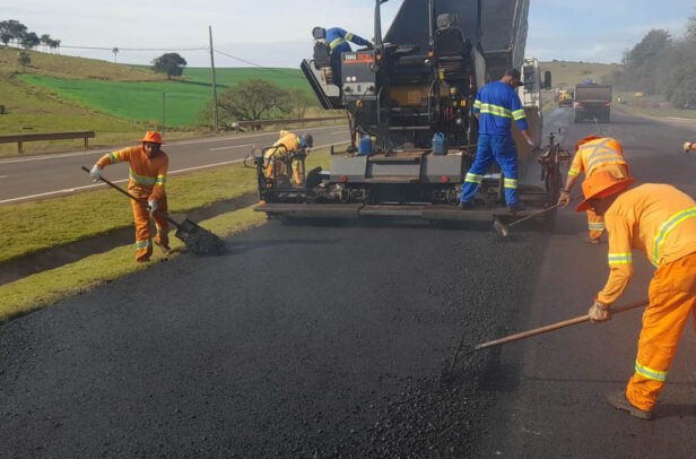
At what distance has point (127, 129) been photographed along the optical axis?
131ft

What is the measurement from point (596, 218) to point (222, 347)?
4.39m

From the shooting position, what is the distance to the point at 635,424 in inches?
134

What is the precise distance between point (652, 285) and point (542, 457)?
1.05 metres

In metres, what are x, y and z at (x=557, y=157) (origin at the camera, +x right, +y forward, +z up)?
(2.81, 8.78, 0.96)

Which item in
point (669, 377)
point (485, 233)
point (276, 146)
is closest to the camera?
point (669, 377)

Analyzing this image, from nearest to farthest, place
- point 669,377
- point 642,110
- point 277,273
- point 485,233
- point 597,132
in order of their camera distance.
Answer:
point 669,377 → point 277,273 → point 485,233 → point 597,132 → point 642,110

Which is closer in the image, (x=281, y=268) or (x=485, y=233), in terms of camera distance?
(x=281, y=268)

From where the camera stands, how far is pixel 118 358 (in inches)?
172

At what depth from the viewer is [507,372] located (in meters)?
4.04

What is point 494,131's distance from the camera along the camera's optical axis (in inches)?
308

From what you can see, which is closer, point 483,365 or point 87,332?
point 483,365

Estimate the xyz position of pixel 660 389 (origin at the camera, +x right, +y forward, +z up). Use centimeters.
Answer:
(162, 340, -83)

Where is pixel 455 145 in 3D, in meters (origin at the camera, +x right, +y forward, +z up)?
(1.54, 9.33, 1.20)

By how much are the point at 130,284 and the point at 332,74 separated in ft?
13.9

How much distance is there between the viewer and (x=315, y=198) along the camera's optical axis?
9168mm

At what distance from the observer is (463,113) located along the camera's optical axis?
8979 millimetres

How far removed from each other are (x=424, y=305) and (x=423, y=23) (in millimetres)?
6248

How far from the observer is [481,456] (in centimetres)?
307

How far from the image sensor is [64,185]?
520 inches

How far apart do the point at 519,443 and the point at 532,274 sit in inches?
129

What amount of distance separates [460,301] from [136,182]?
408cm
